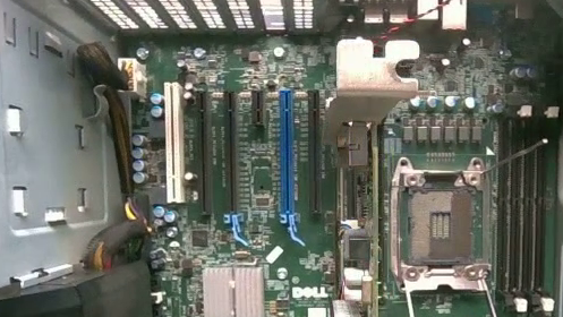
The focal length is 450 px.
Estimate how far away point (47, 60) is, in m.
0.24
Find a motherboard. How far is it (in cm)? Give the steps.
Location: (264, 228)
Edge pixels: (152, 213), (554, 202)
Size in the image = sqrt((554 - 152)^2 + (213 - 202)^2) = 402 px
True size: about 30.4 cm
Depth = focal length * true size / size in the image = 450 * 30.4 / 402 = 34.0 cm
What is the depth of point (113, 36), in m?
0.31
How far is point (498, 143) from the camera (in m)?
0.34
